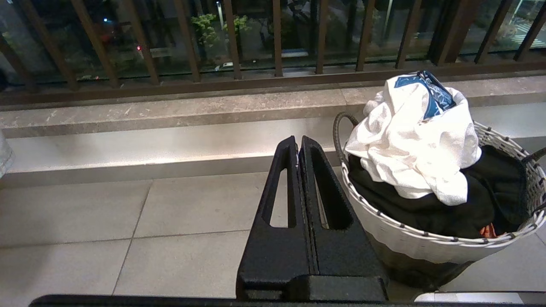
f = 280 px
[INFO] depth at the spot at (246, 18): 77.2 centimetres
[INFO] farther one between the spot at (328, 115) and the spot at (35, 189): the spot at (35, 189)
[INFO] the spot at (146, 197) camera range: 97.6 centimetres
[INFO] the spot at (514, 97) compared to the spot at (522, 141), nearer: the spot at (514, 97)
